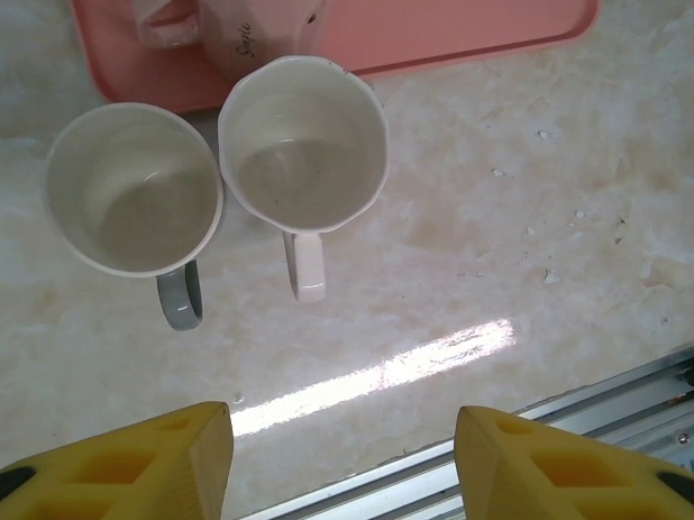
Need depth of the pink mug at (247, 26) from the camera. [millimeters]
226 mm
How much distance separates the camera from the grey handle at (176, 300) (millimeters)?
225 mm
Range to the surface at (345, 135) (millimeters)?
259 mm
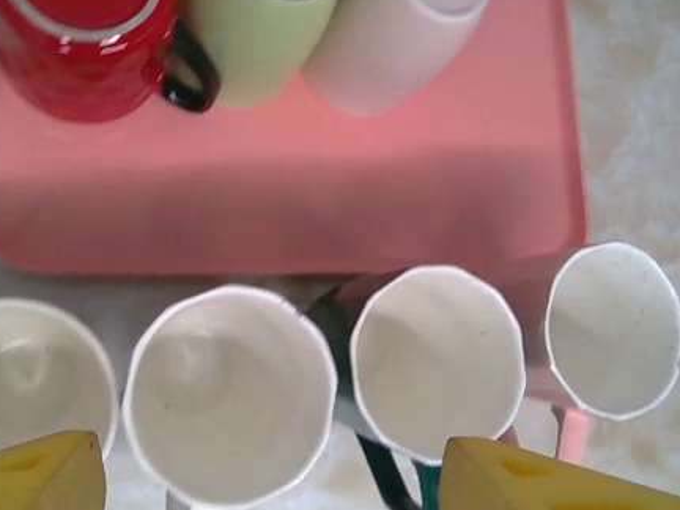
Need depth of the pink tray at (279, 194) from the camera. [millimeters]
366 mm
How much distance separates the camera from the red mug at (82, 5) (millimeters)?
250 mm
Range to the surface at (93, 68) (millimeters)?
263 mm
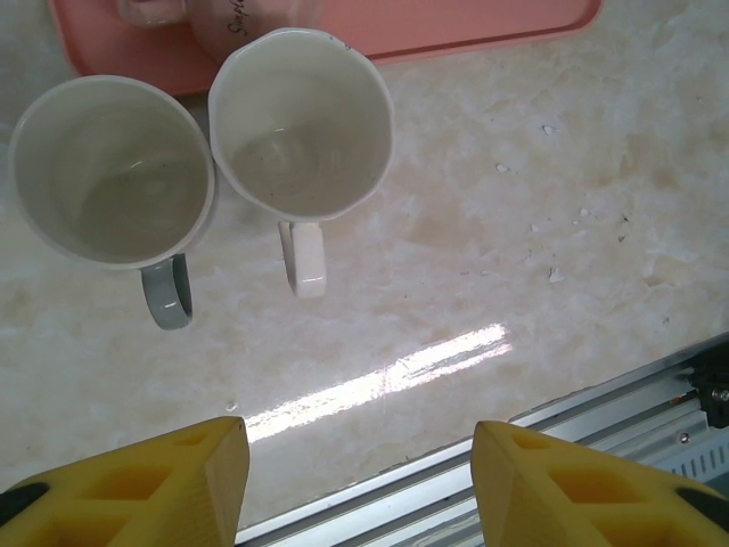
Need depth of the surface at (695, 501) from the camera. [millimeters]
60 mm
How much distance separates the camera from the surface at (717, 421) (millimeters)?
400 mm
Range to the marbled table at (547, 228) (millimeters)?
355 mm
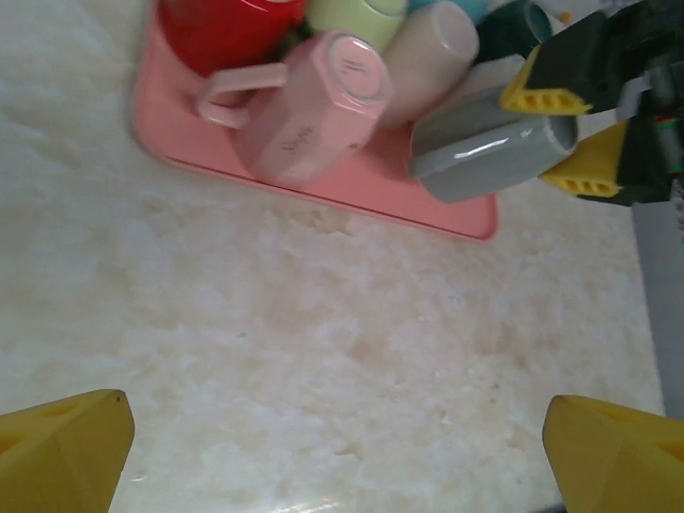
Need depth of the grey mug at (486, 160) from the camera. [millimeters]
295 mm
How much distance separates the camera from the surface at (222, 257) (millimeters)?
312 mm
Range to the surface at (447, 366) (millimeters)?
410 mm
